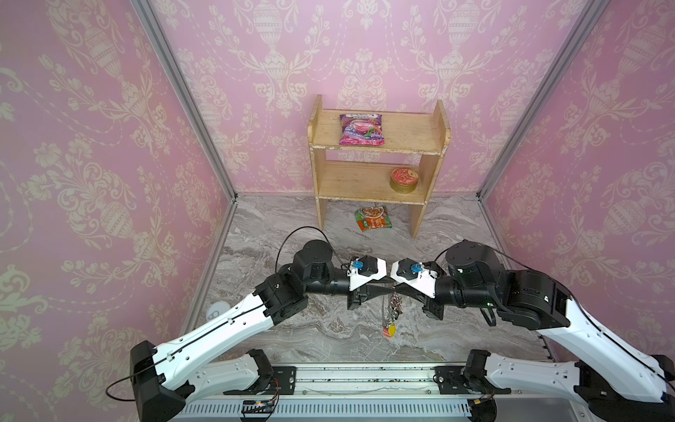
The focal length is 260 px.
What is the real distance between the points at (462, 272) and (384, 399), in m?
0.520
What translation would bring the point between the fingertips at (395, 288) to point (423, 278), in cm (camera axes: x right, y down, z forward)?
2.8, -5.0, -11.4
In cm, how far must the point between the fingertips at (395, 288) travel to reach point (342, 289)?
13.1
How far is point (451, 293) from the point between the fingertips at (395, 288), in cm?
14.1
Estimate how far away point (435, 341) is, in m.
0.820
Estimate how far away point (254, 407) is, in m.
0.737
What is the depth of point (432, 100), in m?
0.924
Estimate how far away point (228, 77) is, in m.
0.871
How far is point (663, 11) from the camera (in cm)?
57.1
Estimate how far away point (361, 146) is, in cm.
76.3
